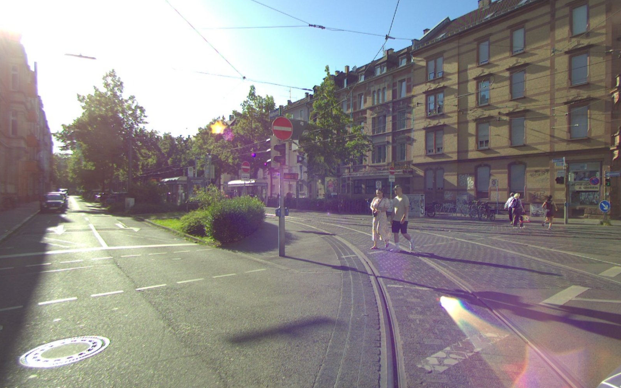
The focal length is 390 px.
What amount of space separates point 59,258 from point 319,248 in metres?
5.97

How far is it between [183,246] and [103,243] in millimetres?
2466

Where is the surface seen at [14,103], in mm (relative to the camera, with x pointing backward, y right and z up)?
(-32289, -25086, 7405)

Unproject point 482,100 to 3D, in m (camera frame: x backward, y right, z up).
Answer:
(-35.73, 15.72, 8.25)

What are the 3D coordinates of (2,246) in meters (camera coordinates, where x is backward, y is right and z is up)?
(-10.62, -8.59, -1.40)

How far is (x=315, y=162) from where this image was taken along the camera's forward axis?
3845 centimetres

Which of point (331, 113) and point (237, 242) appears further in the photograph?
point (331, 113)

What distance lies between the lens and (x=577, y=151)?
1136 inches

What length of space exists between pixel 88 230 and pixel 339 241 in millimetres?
10124

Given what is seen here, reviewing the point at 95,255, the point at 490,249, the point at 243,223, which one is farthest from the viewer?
the point at 243,223

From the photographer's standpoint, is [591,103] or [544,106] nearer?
[591,103]

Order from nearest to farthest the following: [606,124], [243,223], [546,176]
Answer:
[243,223], [606,124], [546,176]

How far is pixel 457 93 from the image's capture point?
126 ft

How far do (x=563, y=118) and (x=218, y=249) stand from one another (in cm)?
3006

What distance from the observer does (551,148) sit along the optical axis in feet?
99.9

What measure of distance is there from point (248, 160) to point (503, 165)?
23974mm

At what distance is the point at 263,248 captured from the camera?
10171 mm

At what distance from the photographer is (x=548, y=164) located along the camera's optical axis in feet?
101

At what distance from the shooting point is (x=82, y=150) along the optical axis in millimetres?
46656

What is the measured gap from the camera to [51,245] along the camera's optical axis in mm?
10705

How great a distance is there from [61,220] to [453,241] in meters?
18.5

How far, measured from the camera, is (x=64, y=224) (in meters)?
16.8
